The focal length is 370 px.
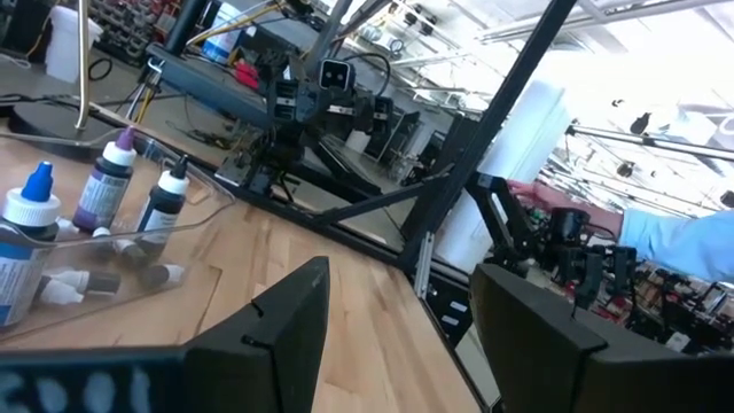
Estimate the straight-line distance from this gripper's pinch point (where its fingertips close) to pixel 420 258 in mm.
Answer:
537

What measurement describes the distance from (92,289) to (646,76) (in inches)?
165.33

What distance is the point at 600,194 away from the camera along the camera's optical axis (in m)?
3.787

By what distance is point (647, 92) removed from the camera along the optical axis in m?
3.421

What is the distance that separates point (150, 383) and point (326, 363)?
32.7cm

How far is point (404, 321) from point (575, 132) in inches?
156.74

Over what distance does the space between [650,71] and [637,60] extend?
0.538 ft

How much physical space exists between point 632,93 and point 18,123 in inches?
170.33

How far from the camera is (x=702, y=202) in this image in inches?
134.94

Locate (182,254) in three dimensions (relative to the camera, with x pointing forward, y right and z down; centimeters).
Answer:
(36.5, -18.5, 4.3)

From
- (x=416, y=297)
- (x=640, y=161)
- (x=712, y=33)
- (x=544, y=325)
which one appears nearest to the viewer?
(x=544, y=325)

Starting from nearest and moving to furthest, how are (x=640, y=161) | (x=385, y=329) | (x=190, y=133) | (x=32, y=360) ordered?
1. (x=32, y=360)
2. (x=385, y=329)
3. (x=190, y=133)
4. (x=640, y=161)

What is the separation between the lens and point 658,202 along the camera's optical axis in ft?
11.703

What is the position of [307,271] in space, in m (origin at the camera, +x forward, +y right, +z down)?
(0.093, -0.016, 0.015)

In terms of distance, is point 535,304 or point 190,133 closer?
point 535,304

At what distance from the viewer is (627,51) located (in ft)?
10.533

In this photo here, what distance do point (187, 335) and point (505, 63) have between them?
426.8 cm

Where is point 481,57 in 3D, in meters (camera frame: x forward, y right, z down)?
(3.902, 1.170, -1.610)

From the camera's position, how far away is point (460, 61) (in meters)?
3.932

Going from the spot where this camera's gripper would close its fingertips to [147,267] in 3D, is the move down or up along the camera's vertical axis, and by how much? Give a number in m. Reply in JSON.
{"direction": "down", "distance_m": 0.031}

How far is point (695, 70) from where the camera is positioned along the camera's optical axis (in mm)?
2996

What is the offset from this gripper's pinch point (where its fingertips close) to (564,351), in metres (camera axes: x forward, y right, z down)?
(-0.044, 0.025, 0.006)

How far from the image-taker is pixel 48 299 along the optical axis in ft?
0.817

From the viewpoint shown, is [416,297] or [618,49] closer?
[416,297]

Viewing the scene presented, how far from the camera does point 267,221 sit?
0.517 metres

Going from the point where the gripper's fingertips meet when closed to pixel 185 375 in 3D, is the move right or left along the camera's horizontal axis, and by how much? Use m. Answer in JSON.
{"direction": "left", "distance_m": 0.028}
